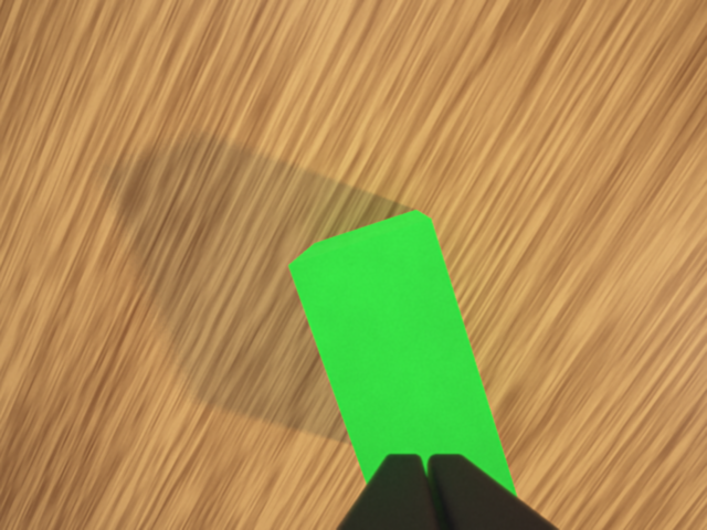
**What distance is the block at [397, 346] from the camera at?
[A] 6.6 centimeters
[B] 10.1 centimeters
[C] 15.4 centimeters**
[C] 15.4 centimeters

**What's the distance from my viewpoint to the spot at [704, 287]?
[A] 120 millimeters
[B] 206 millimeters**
[B] 206 millimeters

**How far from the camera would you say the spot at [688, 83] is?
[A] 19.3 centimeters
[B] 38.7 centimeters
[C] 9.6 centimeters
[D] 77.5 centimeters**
[A] 19.3 centimeters

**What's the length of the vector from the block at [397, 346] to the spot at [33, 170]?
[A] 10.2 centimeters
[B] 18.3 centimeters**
[B] 18.3 centimeters

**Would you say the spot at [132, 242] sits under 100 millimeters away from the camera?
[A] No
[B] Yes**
[A] No

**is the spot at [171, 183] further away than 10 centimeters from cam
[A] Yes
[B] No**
[A] Yes

